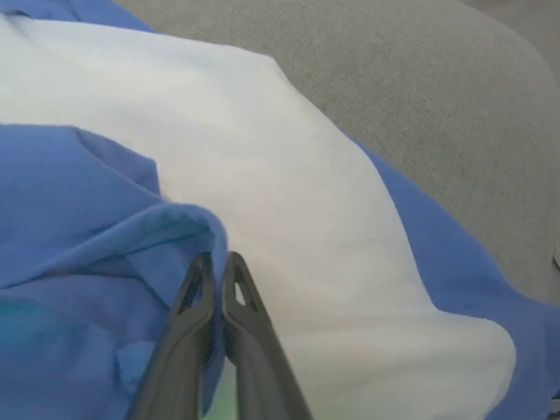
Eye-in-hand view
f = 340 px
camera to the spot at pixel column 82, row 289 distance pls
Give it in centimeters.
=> ~9.7 cm
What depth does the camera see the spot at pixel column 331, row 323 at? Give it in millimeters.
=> ~133 mm
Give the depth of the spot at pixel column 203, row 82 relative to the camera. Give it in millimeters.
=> ~161 mm
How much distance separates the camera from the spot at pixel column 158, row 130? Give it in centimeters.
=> ~15.6 cm
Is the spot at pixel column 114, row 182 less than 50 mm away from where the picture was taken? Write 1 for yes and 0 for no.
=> 0
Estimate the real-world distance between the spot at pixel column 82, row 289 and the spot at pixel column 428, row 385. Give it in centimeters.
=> ~11.7 cm
